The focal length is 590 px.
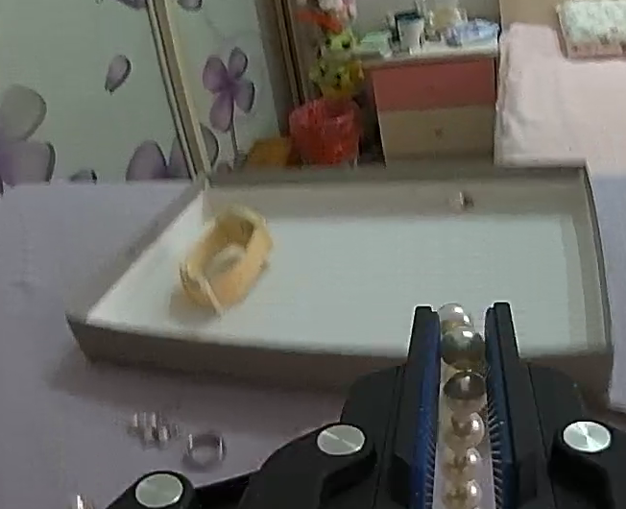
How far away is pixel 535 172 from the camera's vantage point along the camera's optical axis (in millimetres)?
425

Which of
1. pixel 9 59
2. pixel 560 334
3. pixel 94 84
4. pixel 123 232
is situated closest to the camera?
pixel 560 334

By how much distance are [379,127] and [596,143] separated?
1182mm

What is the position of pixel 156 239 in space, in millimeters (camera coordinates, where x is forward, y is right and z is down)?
(473, -129, -9)

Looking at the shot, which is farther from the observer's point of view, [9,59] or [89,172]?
[89,172]

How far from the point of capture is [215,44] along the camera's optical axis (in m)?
1.890

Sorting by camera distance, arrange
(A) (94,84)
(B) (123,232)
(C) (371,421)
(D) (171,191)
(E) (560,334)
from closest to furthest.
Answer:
(C) (371,421) < (E) (560,334) < (B) (123,232) < (D) (171,191) < (A) (94,84)

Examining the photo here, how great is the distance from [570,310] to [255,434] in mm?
192

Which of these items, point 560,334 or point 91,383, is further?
point 91,383

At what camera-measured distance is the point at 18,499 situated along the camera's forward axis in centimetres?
29.0

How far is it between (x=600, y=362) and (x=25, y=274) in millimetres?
486

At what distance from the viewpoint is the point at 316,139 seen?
6.899 feet

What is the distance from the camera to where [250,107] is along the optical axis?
84.78 inches

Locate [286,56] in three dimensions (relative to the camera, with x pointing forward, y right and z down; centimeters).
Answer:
(239.9, -13.2, -81.9)

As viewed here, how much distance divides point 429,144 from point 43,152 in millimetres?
1377

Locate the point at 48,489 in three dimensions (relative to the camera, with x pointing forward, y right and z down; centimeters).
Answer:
(29.4, -15.6, 13.3)

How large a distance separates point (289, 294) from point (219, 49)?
1.694 m

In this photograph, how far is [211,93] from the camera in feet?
6.222

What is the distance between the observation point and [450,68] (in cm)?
193.7

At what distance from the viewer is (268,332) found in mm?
377

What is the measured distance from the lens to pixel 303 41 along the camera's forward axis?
2294 mm

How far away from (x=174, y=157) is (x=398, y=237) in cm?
143.1

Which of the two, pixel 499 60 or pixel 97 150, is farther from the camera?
pixel 499 60
